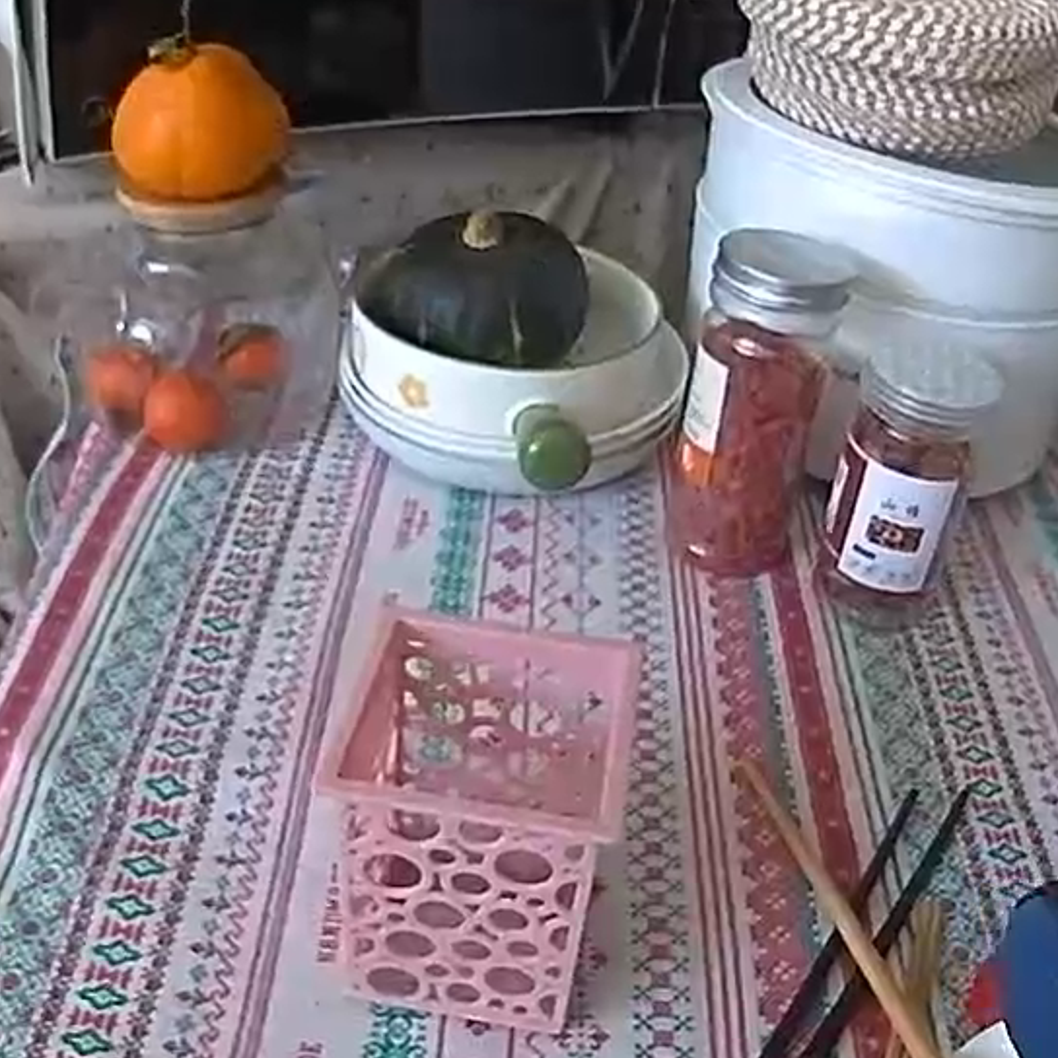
1. Is the gripper opening of 0.095 meters wide enough to fit around the pink perforated holder at column 442, row 887? True or false?
true
2. Relative to the green squash, is the pink perforated holder at column 442, row 887 up or down in the image?
down
3. With the gripper camera view in mind, would the green squash be wider than 0.05 meters? True or false?
true
4. Is the pink perforated holder at column 442, row 887 a place that the green squash reaches by moving closer to the camera or farther from the camera?
closer
